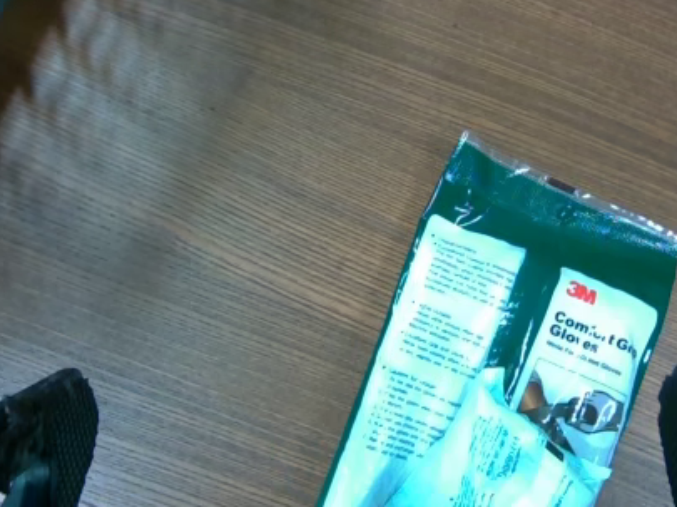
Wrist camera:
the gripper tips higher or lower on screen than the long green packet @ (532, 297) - lower
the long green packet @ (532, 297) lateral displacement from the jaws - 7.6 centimetres to the right
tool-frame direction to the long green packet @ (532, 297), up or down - down
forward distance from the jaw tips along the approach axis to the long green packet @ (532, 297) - 15.1 centimetres
